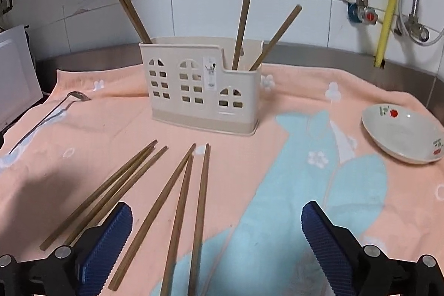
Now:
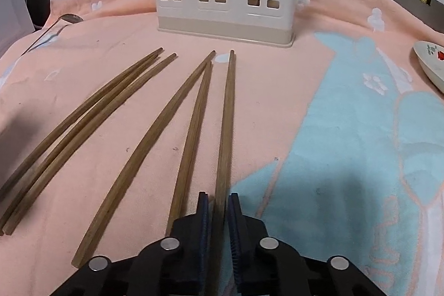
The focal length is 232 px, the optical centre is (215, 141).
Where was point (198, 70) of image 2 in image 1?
[183, 162]
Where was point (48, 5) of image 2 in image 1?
[54, 74]
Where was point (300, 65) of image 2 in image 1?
[257, 152]
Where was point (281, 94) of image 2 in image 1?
[239, 180]
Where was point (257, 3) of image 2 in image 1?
[226, 104]
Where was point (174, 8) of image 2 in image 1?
[164, 104]
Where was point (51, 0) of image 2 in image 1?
[57, 71]
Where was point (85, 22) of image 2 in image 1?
[91, 101]
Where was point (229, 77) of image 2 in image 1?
[204, 168]
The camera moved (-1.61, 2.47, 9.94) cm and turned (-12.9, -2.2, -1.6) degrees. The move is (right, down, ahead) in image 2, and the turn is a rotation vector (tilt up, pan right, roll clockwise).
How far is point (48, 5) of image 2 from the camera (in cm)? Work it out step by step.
In image 1: (54, 74)
Lens distortion: too large to triangulate
Depth ≈ 41.3 cm
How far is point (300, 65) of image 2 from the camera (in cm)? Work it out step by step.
In image 1: (257, 152)
Lens distortion: too large to triangulate
Depth ≈ 22.7 cm
